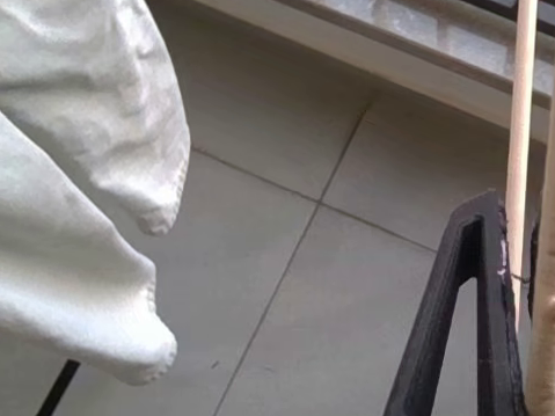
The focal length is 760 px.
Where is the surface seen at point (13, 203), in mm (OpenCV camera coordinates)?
(-203, -2, 661)

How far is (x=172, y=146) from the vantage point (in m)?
1.016

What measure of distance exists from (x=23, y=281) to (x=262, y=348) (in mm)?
709

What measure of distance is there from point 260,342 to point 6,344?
44.3cm

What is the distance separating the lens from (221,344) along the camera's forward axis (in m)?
1.389

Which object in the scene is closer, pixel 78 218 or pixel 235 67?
pixel 78 218

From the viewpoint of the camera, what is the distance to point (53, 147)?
771mm

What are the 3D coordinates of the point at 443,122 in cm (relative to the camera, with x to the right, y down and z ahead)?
(30.9, -16.1, 139.6)

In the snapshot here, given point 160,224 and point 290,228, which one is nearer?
point 160,224

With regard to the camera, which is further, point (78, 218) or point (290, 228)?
point (290, 228)

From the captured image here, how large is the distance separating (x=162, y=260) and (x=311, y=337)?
1.012 feet

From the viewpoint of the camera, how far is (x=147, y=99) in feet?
2.948

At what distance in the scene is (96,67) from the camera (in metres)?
0.767

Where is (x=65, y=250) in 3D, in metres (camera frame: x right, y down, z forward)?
(-0.190, 0.041, 0.761)

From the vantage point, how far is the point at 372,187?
1398 mm

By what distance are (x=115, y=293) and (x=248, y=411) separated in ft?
1.756

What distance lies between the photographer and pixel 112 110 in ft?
2.730

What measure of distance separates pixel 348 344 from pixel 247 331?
0.596ft

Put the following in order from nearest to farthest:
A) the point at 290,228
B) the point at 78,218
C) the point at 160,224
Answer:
the point at 78,218
the point at 160,224
the point at 290,228

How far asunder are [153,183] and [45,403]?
53.0cm

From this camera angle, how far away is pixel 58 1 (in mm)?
701

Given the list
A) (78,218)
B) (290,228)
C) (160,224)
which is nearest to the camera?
(78,218)

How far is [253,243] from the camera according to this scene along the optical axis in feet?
4.671
